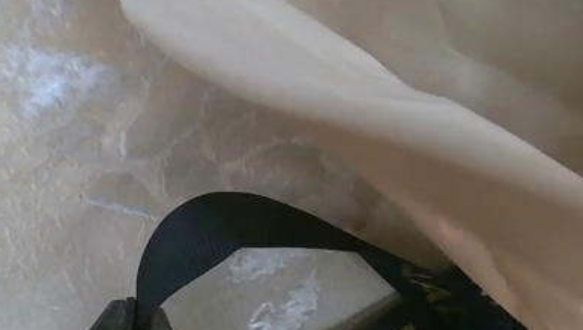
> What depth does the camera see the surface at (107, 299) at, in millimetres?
161
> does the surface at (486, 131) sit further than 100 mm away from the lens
yes
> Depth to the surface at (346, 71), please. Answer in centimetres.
17.2
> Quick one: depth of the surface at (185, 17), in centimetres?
16.6
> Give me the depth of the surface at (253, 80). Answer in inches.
6.6
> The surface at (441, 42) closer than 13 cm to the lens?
no
